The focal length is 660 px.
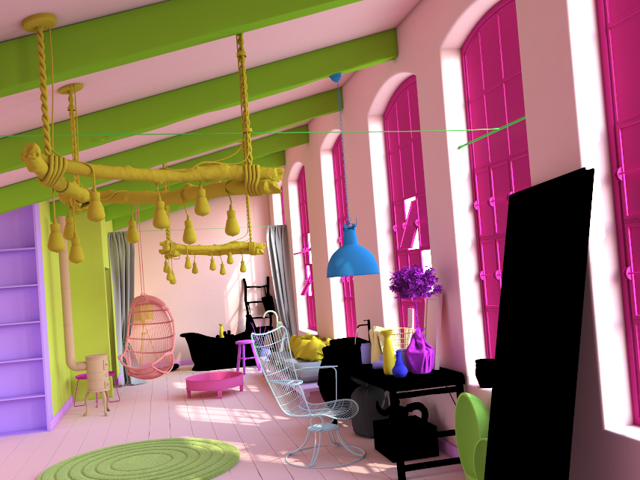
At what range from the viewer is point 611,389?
12.9 ft

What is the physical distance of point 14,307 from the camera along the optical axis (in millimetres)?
8494

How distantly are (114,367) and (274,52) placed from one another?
7.79 m

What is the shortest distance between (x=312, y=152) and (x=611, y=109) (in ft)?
22.0

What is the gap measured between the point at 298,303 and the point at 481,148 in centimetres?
730

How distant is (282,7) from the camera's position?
4.32m

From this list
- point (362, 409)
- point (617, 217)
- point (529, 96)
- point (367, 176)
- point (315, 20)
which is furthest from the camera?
point (367, 176)

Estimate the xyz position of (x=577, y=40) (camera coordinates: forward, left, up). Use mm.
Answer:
(4025, -1536, 1188)

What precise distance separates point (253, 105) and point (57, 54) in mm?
4099

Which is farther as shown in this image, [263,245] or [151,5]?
[263,245]

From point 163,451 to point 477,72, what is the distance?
4.71m

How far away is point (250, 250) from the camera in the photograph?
32.2ft

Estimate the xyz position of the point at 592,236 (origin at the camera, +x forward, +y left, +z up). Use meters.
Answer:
(3.96, -1.61, 0.02)

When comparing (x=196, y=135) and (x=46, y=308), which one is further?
(x=46, y=308)

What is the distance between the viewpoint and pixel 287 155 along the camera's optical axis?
1235 centimetres

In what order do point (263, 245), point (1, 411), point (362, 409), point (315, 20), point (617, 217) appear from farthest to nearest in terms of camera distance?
1. point (263, 245)
2. point (1, 411)
3. point (362, 409)
4. point (315, 20)
5. point (617, 217)

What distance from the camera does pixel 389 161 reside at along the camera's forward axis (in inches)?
303

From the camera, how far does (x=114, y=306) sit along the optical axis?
1188 cm

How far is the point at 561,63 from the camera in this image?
411 cm

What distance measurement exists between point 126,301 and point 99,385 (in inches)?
121

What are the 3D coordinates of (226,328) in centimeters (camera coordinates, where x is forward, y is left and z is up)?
(1428, 203, -192)

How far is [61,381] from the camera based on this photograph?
9.52 metres

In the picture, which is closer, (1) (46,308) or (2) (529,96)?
(2) (529,96)
